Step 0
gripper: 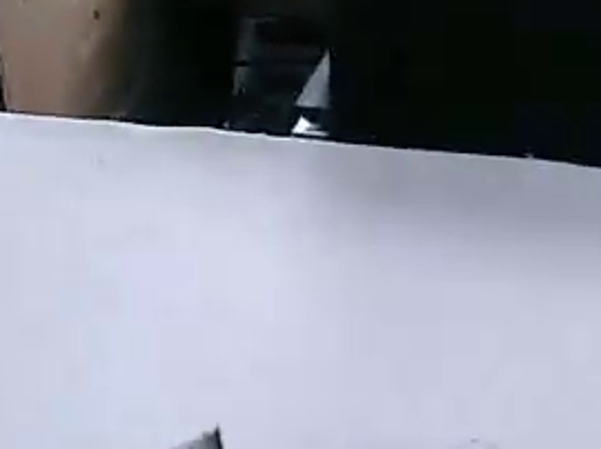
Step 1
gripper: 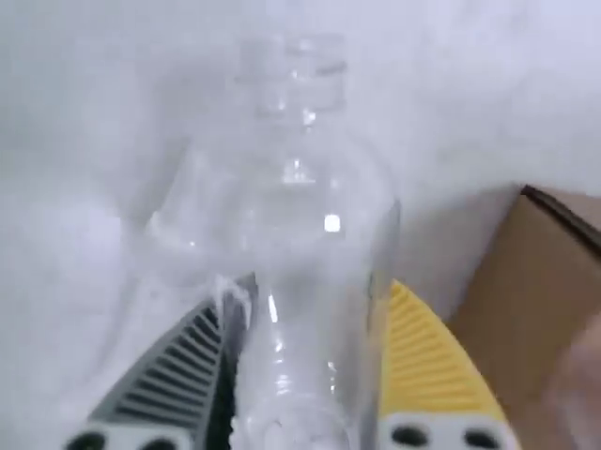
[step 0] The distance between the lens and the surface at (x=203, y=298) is 13.7 inches.
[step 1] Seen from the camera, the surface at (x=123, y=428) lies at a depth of 3.3 inches.
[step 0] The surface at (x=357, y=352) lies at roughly 13.2 inches from the camera.
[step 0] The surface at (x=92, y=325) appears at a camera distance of 13.2 inches.
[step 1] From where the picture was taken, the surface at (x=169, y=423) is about 3.5 inches away.
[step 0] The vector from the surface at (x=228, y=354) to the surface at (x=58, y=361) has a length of 2.1 inches.
